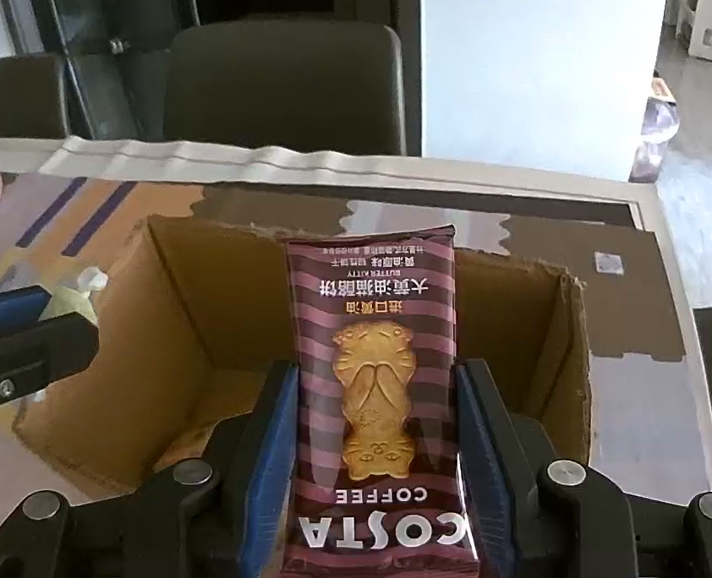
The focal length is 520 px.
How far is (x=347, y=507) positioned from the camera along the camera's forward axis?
10.7 centimetres

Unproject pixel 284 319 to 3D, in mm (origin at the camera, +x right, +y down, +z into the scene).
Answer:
(-42, 19, 306)

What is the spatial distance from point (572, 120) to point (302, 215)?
99.9 cm

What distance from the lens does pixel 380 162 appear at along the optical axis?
0.570 metres

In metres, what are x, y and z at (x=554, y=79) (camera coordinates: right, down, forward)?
(0.491, -0.513, 1.149)

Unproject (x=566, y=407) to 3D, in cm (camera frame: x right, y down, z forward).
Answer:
(8.9, 5.2, 20.7)

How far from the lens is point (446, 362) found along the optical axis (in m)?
0.118

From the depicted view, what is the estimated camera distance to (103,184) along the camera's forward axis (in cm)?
58.9

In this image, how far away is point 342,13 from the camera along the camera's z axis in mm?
1433

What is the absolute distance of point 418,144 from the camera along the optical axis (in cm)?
136.9

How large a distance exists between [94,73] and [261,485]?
2048 millimetres

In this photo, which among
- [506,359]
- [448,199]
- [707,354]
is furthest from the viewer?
[707,354]

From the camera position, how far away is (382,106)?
2.118 feet

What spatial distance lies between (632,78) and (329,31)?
86.8cm

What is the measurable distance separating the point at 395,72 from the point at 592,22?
719mm

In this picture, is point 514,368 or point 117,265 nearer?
point 117,265

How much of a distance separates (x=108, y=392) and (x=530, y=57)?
1204mm

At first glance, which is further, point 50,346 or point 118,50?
point 118,50

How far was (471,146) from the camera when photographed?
1.356 metres

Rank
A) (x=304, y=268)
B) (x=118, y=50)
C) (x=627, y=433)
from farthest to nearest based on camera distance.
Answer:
(x=118, y=50) → (x=627, y=433) → (x=304, y=268)

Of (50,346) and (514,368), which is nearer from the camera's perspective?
(50,346)

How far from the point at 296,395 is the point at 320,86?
0.620 metres

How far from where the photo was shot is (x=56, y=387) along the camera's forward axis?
0.692 ft
